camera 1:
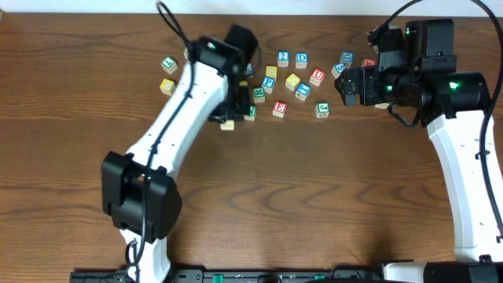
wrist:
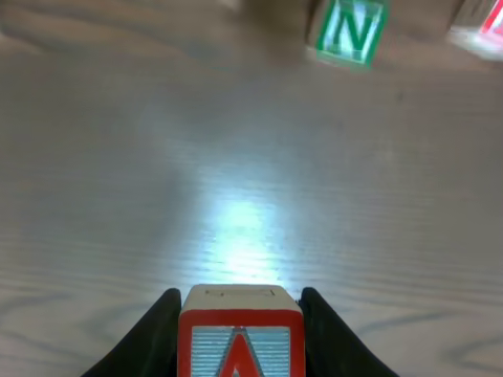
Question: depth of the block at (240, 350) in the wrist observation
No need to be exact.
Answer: The scene depth at the block at (240, 350) in the wrist observation is 7 cm.

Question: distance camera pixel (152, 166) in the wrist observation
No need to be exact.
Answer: Measured from the camera, pixel (152, 166) in the wrist observation is 22 cm away.

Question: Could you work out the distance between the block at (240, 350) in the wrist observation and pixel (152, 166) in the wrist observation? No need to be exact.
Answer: The block at (240, 350) in the wrist observation and pixel (152, 166) in the wrist observation are 17 cm apart.

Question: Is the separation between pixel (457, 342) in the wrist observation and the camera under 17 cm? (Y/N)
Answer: N

